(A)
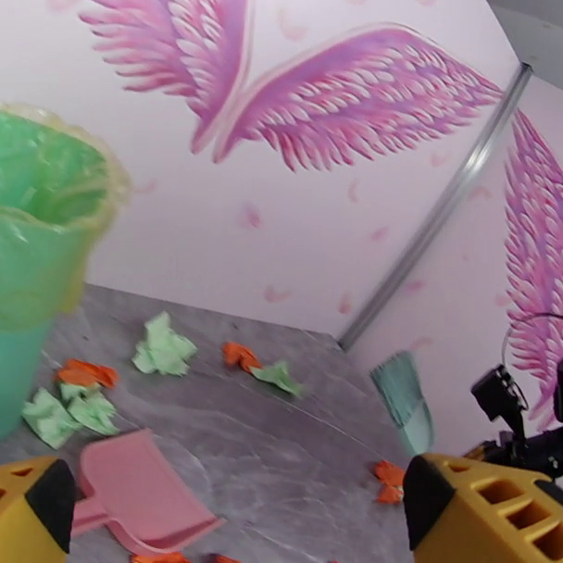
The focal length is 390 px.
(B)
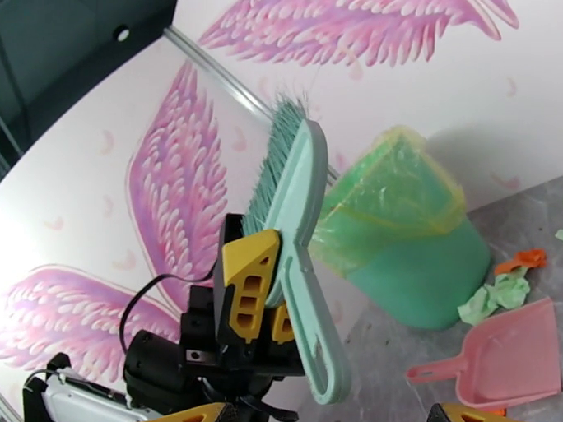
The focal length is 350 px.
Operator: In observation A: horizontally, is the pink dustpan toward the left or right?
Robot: Left
